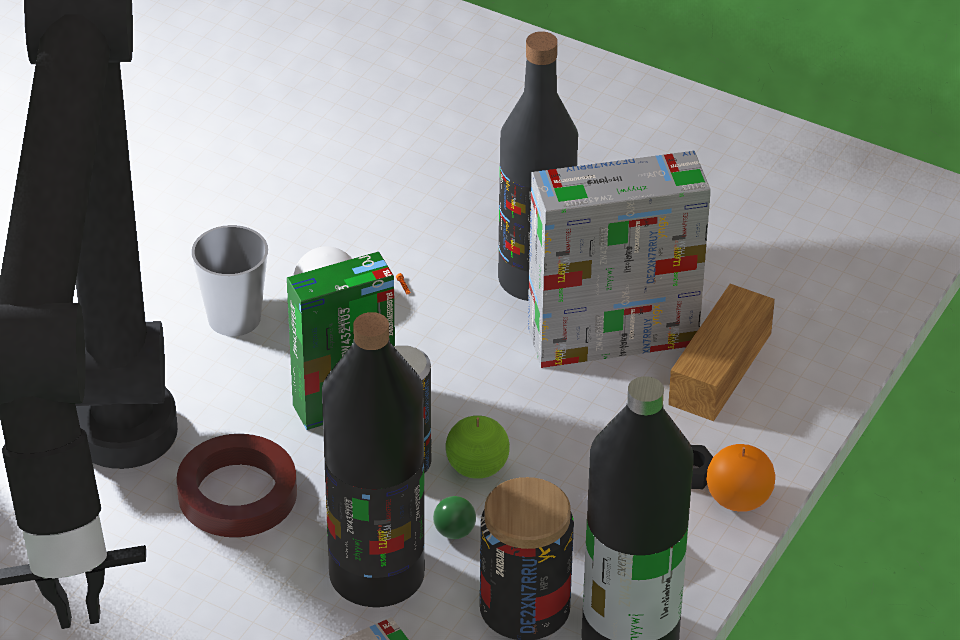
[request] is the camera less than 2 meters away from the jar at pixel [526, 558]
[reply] no
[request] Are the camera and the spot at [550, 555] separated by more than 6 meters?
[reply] no
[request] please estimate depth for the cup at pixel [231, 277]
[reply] 2.94 meters
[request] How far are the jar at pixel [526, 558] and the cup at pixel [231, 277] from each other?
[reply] 0.48 meters
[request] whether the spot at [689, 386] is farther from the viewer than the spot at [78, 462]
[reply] yes
